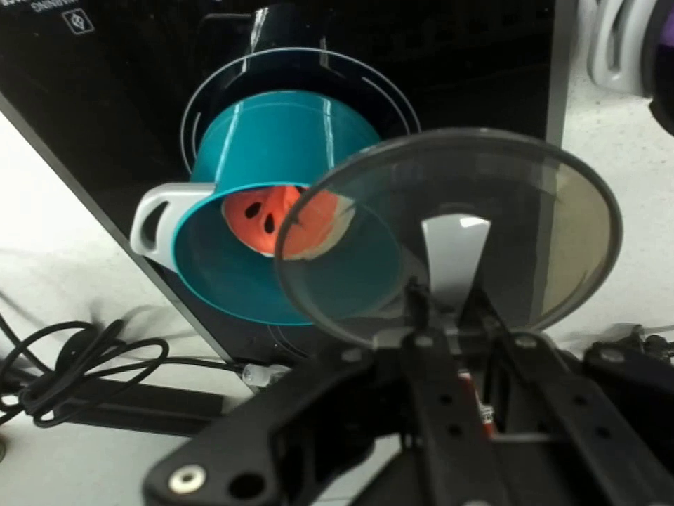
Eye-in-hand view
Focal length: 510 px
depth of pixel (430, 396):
97 mm
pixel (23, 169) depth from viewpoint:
331 mm
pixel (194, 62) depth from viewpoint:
267 mm
